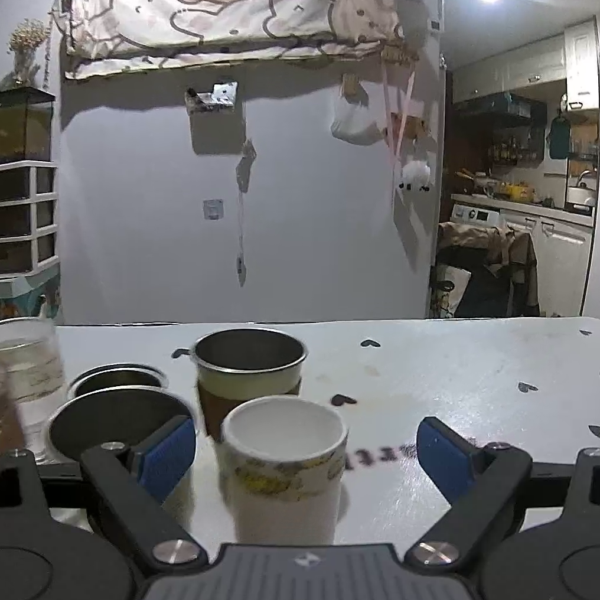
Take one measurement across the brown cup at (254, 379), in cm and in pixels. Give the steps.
Actual span ≈ 7.3 cm
Edges: (197, 390), (301, 371)
Apparent span = √((301 - 197)² + (390 - 371)²) = 106 px
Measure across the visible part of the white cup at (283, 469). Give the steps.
Actual span ≈ 5.7 cm
Edges: (226, 468), (342, 471)
Apparent span = √((342 - 226)² + (471 - 468)²) = 116 px
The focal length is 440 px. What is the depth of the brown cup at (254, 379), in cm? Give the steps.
Depth = focal length · actual span / apparent span = 440 · 7.3 / 106 = 30.3 cm
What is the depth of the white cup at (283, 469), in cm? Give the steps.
Depth = focal length · actual span / apparent span = 440 · 5.7 / 116 = 21.6 cm
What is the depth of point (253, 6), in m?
0.965
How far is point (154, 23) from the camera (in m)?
0.935
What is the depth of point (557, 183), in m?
2.516
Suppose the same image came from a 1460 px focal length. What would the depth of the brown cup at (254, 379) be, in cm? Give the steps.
Depth = focal length · actual span / apparent span = 1460 · 7.3 / 106 = 100.5 cm
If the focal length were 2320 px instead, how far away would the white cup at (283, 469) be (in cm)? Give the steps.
Depth = focal length · actual span / apparent span = 2320 · 5.7 / 116 = 114.0 cm
